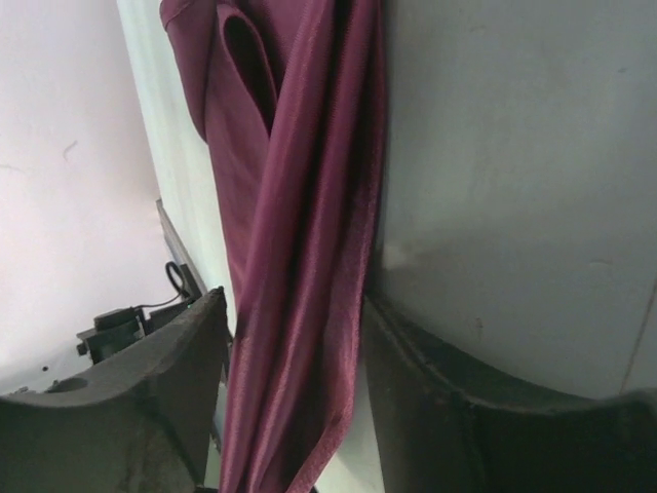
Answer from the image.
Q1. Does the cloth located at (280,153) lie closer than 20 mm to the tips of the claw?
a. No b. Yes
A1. a

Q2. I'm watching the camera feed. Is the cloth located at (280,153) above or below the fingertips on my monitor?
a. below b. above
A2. b

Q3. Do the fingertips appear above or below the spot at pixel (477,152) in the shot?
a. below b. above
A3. a

